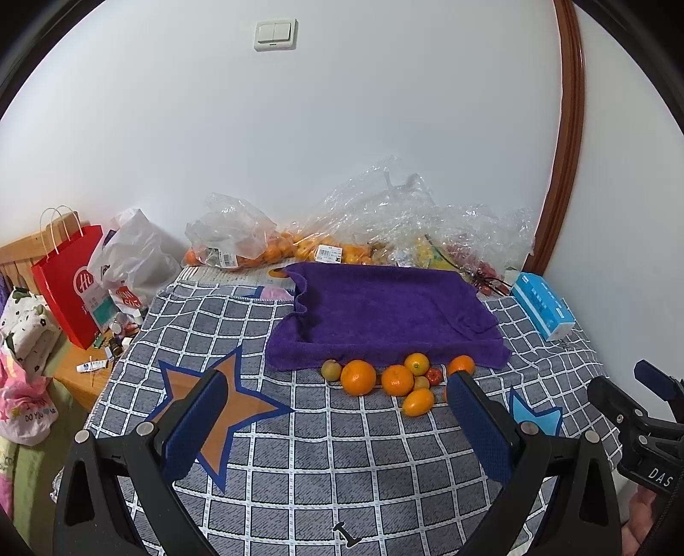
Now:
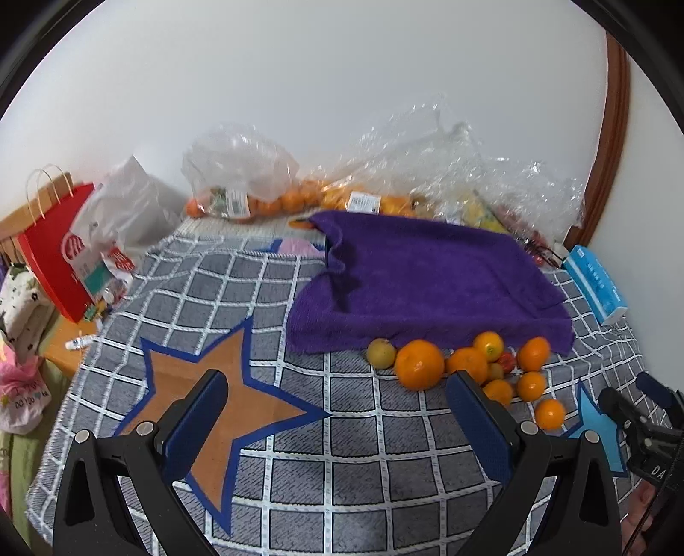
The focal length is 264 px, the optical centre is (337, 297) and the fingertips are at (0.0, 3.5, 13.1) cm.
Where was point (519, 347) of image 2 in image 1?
[447, 364]
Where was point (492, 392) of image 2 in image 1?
[415, 398]
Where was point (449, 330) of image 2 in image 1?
[381, 352]
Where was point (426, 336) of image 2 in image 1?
[365, 357]
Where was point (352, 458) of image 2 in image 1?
[309, 439]
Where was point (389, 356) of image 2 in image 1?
[336, 371]
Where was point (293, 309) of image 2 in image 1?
[269, 340]
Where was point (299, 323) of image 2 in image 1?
[273, 349]
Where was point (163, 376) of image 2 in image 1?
[178, 386]
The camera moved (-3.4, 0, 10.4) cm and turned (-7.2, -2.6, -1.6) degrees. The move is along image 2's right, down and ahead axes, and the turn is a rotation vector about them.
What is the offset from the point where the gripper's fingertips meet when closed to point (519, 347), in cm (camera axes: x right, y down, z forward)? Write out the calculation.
Same point in image 1: (447, 364)
Lens distortion: too large to triangulate
Depth by eye ≈ 25.2 cm
Right of the camera ≈ 21.4 cm
Down from the camera ≈ 5.8 cm
From the fingertips = (right, down, depth) - fingertips = (21.4, 5.8, 25.2) - (0.0, 3.5, 13.1) = (21.4, 2.3, 12.1) cm
Between the fingers? no
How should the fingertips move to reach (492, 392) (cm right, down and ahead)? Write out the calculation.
Same point in image 1: (415, 398)
Lens distortion: too large to triangulate
Depth by eye ≈ 19.0 cm
Right of the camera ≈ 13.5 cm
Down from the camera ≈ 8.3 cm
From the fingertips = (right, down, depth) - fingertips = (13.5, 8.3, 19.0) - (0.0, 3.5, 13.1) = (13.5, 4.8, 5.9) cm
Between the fingers? no
